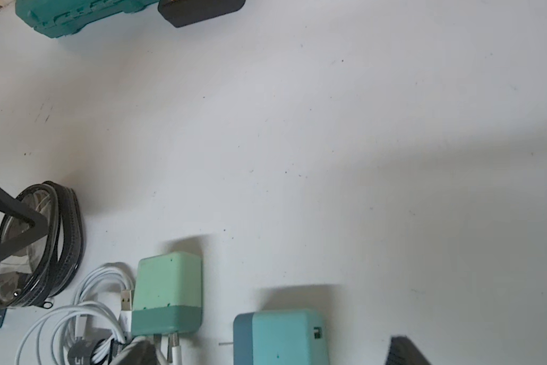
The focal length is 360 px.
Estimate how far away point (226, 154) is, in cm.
27.8
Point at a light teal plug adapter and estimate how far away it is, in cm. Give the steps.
Pixel: (281, 358)
Edges: (233, 359), (328, 357)
Apparent span = sqrt((328 - 233)^2 + (359 - 357)^2) = 95 px
Physical span ≈ 5.0 cm
Depth = focal length * physical span / apparent span = 360 * 5.0 / 95 = 18.9 cm
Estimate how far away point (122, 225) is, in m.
0.309
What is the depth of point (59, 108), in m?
0.433
